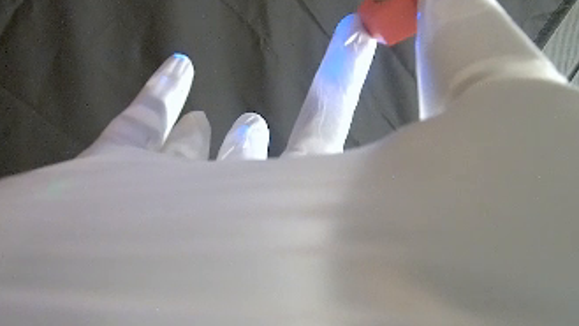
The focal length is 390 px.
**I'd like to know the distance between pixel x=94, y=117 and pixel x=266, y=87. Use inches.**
Around 11 inches, point to point.

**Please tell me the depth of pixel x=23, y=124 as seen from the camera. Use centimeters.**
It's roughly 50 centimeters from the lens.

